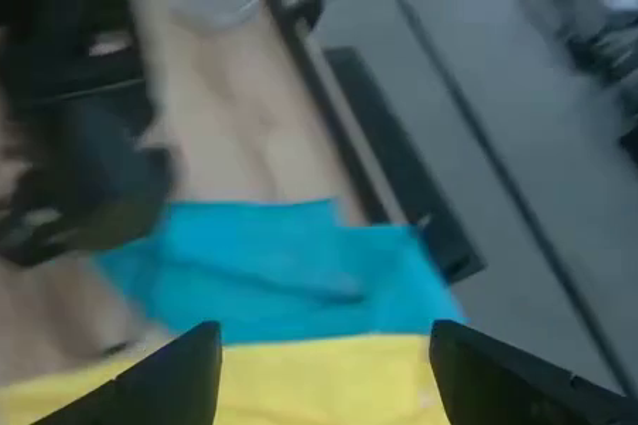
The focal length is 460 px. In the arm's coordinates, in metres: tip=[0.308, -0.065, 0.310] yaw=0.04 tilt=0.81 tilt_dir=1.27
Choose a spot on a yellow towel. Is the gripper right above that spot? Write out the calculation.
Yellow towel: pixel (296, 404)
Where the gripper would land: (171, 416)
Error right in the picture ≈ 0.113 m
Error up in the picture ≈ 0.013 m
Picture right, in the arm's axes = (cos(yaw), sin(yaw)) = (cos(0.04), sin(0.04)) = (0.999, 0.040)
Picture up, in the arm's axes = (-sin(yaw), cos(yaw)) = (-0.040, 0.999)
Move = error right × picture right + error up × picture up = 0.113 × (0.999, 0.040) + 0.013 × (-0.040, 0.999) = (0.112, 0.018) m
New position = tip + move = (0.308, -0.065) + (0.112, 0.018) = (0.420, -0.047) m
Distance to move = √(0.112² + 0.018²) = 0.113 m
Lined up (within 0.02 m)? 0.113 ≥ 0.02, so no
